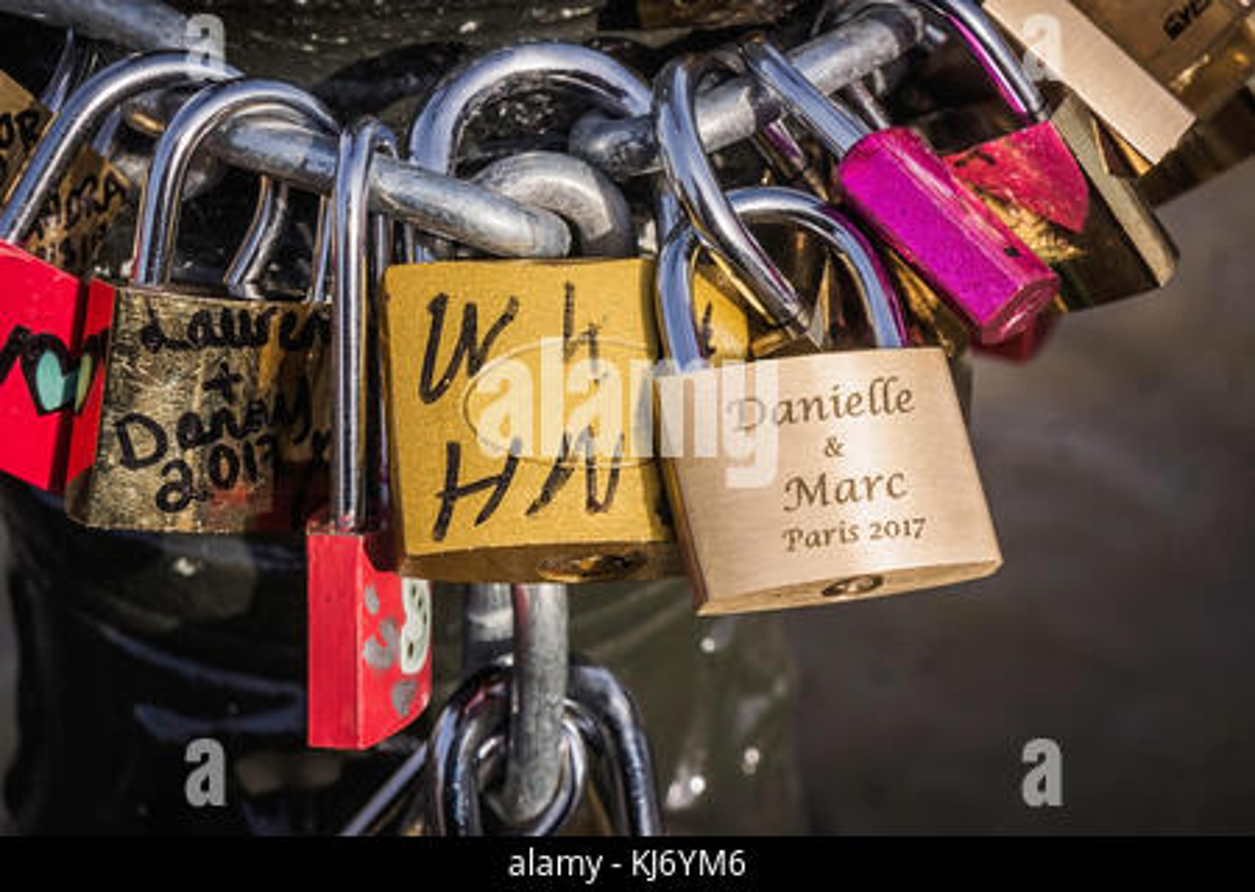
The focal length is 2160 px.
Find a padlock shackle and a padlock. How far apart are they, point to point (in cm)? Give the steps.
Padlock shackle: at (352, 321), depth ~ 27.8 cm
Padlock: at (352, 536), depth ~ 27.8 cm
Offset across the image ~ 2.8 cm
Depth offset = 27.8 - 27.8 = 0.0 cm
Total distance = sqrt(offset across the image**2 + depth offset**2) = sqrt(2.8**2 + 0.0**2) = 2.8 cm
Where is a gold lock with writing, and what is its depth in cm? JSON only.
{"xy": [202, 372], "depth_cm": 28.4}
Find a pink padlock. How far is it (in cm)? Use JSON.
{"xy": [918, 207], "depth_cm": 28.4}
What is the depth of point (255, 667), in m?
0.34
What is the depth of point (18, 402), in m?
0.28
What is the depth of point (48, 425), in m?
0.29
